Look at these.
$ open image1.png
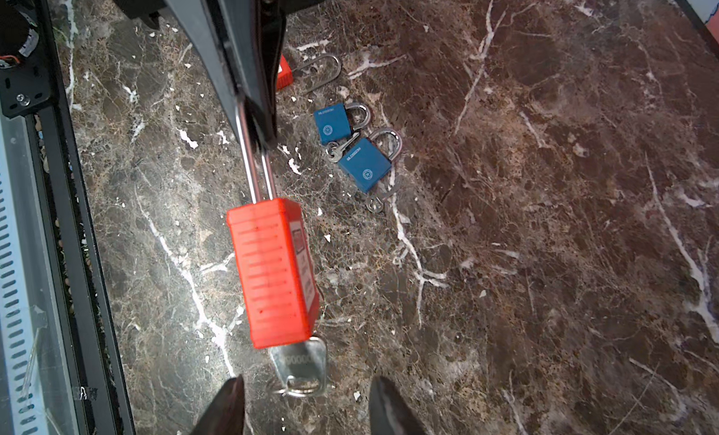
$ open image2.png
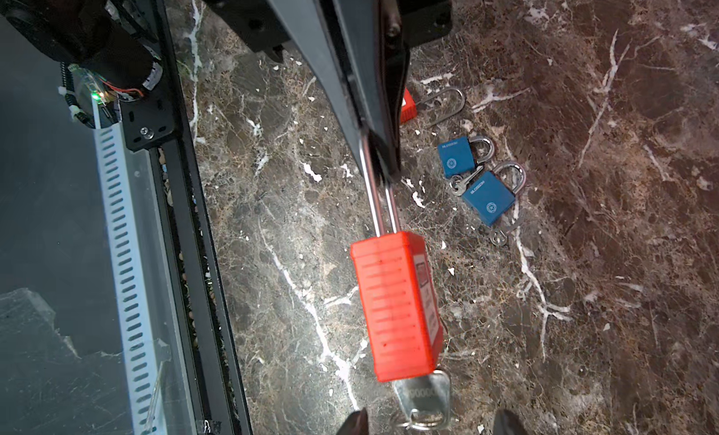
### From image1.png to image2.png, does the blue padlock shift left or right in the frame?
Right.

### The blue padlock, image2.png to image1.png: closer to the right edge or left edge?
Left edge.

